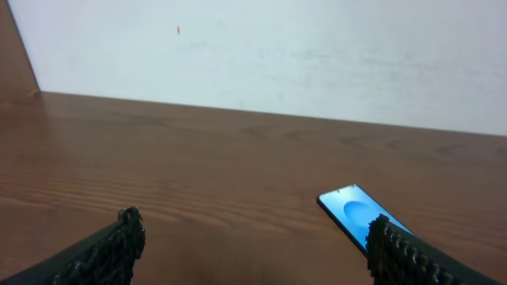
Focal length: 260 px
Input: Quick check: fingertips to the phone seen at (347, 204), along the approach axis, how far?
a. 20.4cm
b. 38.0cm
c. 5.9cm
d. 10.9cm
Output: a
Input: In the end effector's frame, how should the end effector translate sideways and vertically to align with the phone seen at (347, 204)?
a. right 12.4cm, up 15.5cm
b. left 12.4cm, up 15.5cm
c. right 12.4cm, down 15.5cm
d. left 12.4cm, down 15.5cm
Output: c
